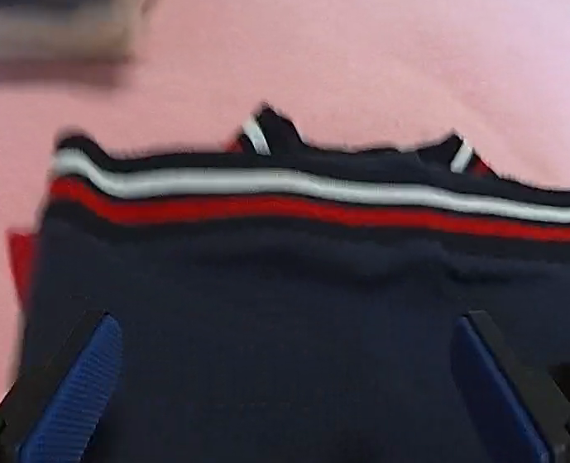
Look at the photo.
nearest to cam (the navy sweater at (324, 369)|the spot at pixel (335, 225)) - The navy sweater at (324, 369)
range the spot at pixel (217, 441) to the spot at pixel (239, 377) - 24 millimeters
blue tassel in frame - No
